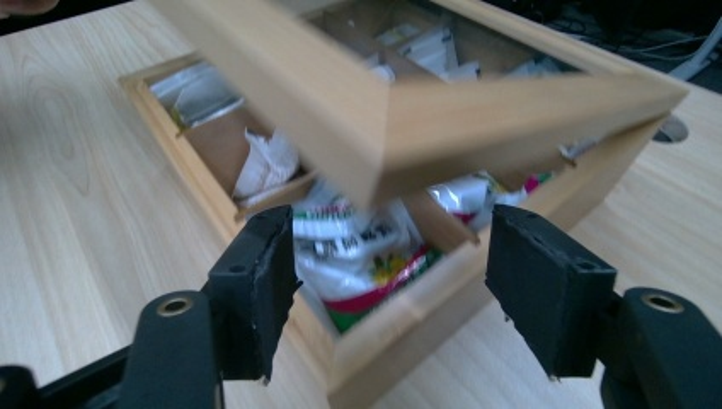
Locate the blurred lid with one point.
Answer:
(341, 109)

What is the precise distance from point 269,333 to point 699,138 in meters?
0.373

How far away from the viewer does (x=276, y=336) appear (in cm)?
8.0

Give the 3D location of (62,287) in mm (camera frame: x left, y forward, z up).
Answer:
(178, 219, -49)

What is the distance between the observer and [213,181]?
0.170m

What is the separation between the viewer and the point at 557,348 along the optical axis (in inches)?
2.84

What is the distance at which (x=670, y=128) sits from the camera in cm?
30.3

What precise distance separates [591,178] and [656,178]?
0.148 meters

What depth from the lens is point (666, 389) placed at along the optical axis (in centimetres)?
4.9

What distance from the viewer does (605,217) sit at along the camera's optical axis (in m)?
0.246

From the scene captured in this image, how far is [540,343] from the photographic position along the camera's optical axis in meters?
0.077

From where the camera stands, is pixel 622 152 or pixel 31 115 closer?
pixel 622 152

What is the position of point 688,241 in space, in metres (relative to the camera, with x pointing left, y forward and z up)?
(-0.210, 0.234, -0.023)

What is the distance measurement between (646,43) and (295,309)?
2.131 m

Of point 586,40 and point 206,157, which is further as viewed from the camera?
point 586,40

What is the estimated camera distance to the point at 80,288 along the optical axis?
21.9 centimetres

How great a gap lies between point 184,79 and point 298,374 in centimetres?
18.7

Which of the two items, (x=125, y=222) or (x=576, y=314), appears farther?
(x=125, y=222)
